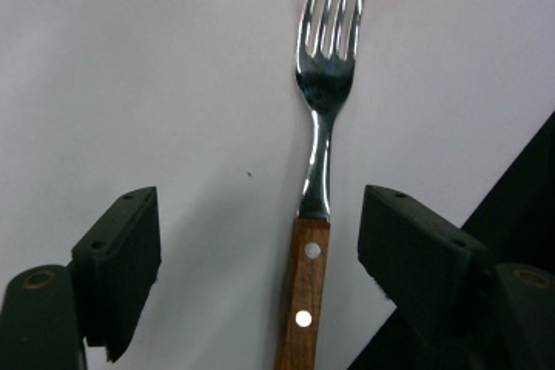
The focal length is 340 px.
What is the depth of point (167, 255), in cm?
14.0
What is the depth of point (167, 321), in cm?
14.1
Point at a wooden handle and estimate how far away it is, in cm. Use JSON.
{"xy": [310, 232], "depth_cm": 13.2}
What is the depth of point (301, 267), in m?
0.132
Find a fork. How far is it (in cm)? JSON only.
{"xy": [327, 59], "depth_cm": 13.5}
